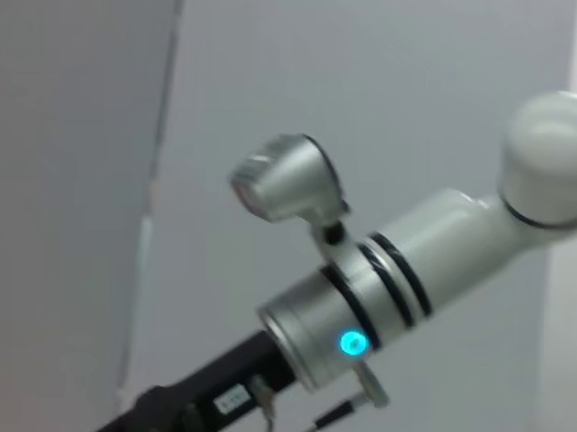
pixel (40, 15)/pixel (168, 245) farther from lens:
Pixel (168, 245)
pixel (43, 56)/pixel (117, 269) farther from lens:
Pixel (117, 269)
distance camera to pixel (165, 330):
0.94 m
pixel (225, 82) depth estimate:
0.96 m
